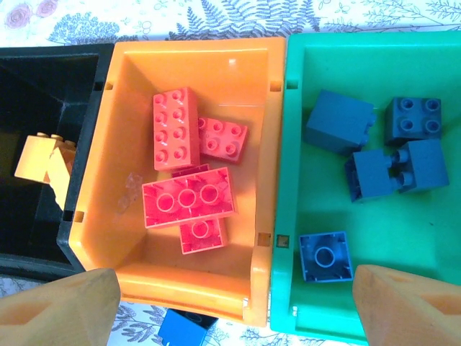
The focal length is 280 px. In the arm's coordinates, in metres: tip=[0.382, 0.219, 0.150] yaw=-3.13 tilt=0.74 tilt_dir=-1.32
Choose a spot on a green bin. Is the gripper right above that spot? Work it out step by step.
Green bin: at (432, 238)
Spot straight below the gripper: (257, 270)
Error right in the image ≈ 0.116 m
Error up in the image ≈ 0.017 m
Image right, in the arm's axes = (cos(yaw), sin(yaw)) = (cos(-3.13), sin(-3.13)) = (-1.000, -0.012)
Image up, in the arm's axes = (-sin(yaw), cos(yaw)) = (0.012, -1.000)
Move = error right × image right + error up × image up = 0.116 × (-1.000, -0.012) + 0.017 × (0.012, -1.000) = (-0.116, -0.018) m
Goal = tip + move = (0.382, 0.219) + (-0.116, -0.018) = (0.266, 0.201) m
Distance to move = √((-0.116)² + (-0.018)²) = 0.117 m
Lined up (within 0.02 m)? 0.117 ≥ 0.02, so no
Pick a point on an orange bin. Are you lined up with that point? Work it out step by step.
Orange bin: at (180, 288)
Spot straight below the gripper: (257, 270)
Error right in the image ≈ -0.055 m
Error up in the image ≈ -0.012 m
Image right, in the arm's axes = (cos(yaw), sin(yaw)) = (cos(-3.13), sin(-3.13)) = (-1.000, -0.012)
Image up, in the arm's axes = (-sin(yaw), cos(yaw)) = (0.012, -1.000)
Move = error right × image right + error up × image up = -0.055 × (-1.000, -0.012) + (-0.012) × (0.012, -1.000) = (0.055, 0.013) m
Goal = tip + move = (0.382, 0.219) + (0.055, 0.013) = (0.437, 0.232) m
Distance to move = √(0.055² + 0.013²) = 0.057 m
Lined up (within 0.02 m)? 0.057 ≥ 0.02, so no
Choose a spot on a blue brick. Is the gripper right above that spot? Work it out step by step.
Blue brick: at (180, 328)
Spot straight below the gripper: (257, 270)
Error right in the image ≈ -0.060 m
Error up in the image ≈ -0.040 m
Image right, in the arm's axes = (cos(yaw), sin(yaw)) = (cos(-3.13), sin(-3.13)) = (-1.000, -0.012)
Image up, in the arm's axes = (-sin(yaw), cos(yaw)) = (0.012, -1.000)
Move = error right × image right + error up × image up = -0.060 × (-1.000, -0.012) + (-0.040) × (0.012, -1.000) = (0.060, 0.041) m
Goal = tip + move = (0.382, 0.219) + (0.060, 0.041) = (0.442, 0.260) m
Distance to move = √(0.060² + 0.041²) = 0.073 m
Lined up (within 0.02 m)? 0.073 ≥ 0.02, so no
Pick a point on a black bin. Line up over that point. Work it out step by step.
Black bin: at (36, 101)
Spot straight below the gripper: (257, 270)
Error right in the image ≈ -0.208 m
Error up in the image ≈ 0.148 m
Image right, in the arm's axes = (cos(yaw), sin(yaw)) = (cos(-3.13), sin(-3.13)) = (-1.000, -0.012)
Image up, in the arm's axes = (-sin(yaw), cos(yaw)) = (0.012, -1.000)
Move = error right × image right + error up × image up = -0.208 × (-1.000, -0.012) + 0.148 × (0.012, -1.000) = (0.210, -0.146) m
Goal = tip + move = (0.382, 0.219) + (0.210, -0.146) = (0.592, 0.073) m
Distance to move = √(0.210² + (-0.146)²) = 0.256 m
Lined up to begin with (within 0.02 m)? 0.256 ≥ 0.02, so no
